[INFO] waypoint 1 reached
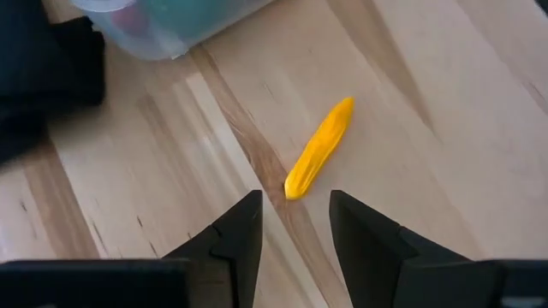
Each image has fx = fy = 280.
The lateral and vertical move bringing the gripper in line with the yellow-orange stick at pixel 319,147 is 13 mm to the right and 10 mm up.
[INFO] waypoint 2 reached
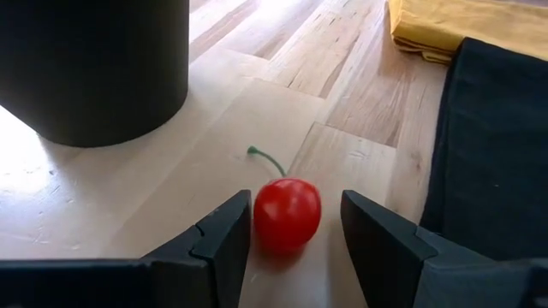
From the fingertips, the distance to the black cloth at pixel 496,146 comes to 100 mm.
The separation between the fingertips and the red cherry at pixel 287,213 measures 19 mm.
